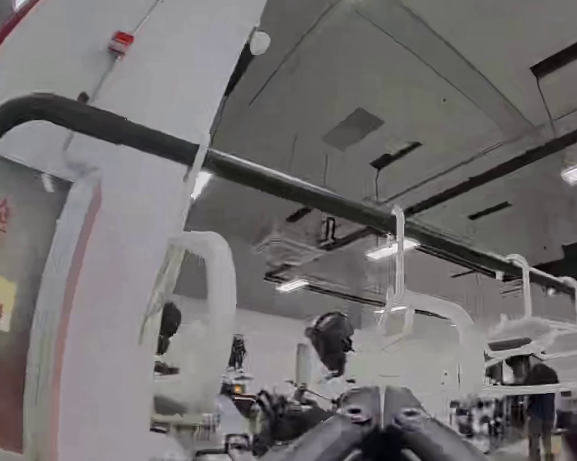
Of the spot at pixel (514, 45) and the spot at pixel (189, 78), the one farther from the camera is the spot at pixel (514, 45).
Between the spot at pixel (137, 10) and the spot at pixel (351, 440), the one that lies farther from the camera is the spot at pixel (137, 10).
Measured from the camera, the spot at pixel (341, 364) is 138 centimeters away.
